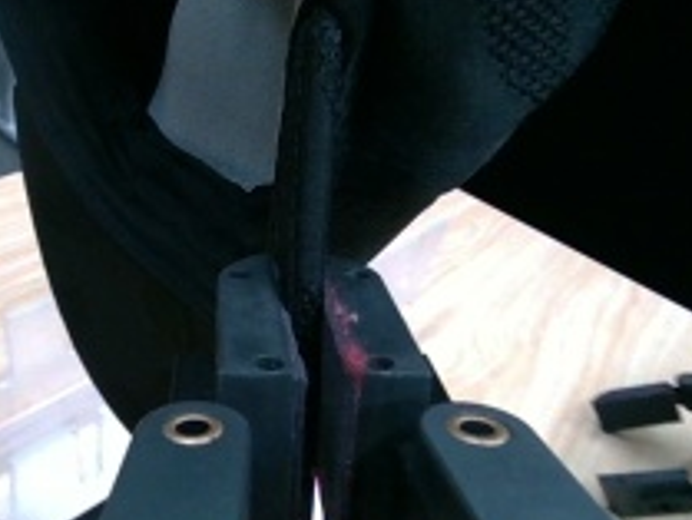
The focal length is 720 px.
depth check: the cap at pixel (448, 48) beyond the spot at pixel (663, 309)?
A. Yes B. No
B
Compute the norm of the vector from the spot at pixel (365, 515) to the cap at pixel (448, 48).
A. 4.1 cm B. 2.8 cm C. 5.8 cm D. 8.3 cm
C
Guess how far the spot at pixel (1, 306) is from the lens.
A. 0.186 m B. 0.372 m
B
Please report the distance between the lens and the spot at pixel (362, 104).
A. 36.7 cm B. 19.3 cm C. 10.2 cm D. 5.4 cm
C
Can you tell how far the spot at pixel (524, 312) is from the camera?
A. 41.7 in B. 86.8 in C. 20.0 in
C
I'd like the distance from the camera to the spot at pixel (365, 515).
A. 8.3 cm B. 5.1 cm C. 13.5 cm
A
